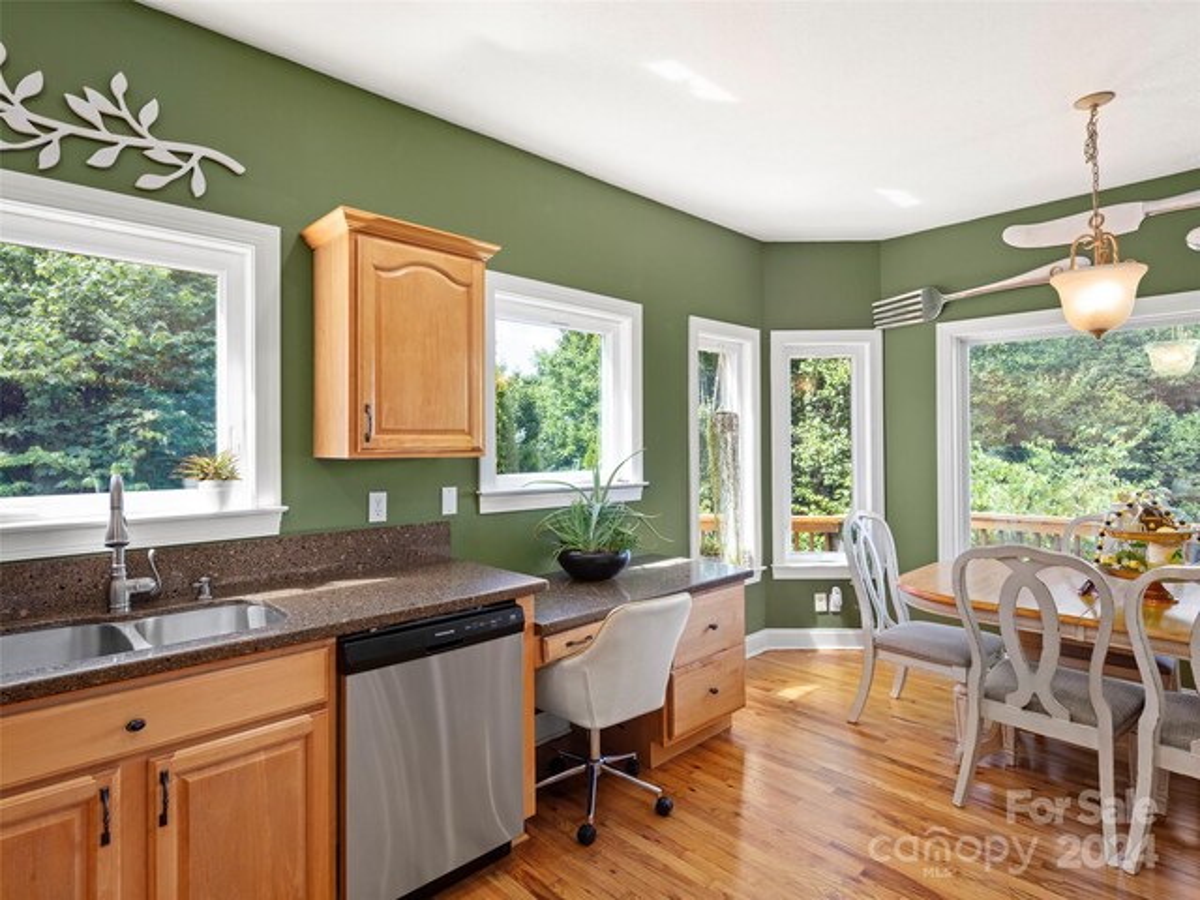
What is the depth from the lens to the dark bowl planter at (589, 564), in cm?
293.9
